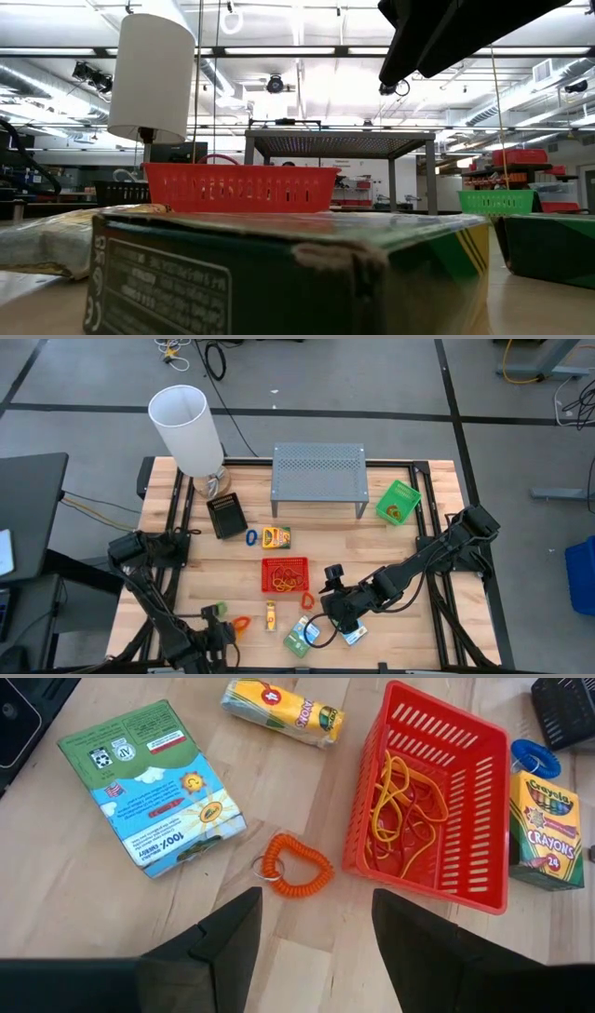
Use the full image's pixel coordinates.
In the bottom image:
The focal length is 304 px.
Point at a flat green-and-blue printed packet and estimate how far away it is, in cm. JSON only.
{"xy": [153, 785], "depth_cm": 19.2}
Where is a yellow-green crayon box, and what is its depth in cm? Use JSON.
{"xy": [551, 832], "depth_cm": 27.4}
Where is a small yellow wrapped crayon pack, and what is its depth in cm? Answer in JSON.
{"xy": [284, 711], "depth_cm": 23.3}
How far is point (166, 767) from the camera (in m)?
0.20
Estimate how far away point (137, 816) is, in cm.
18.5
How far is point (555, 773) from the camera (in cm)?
31.7
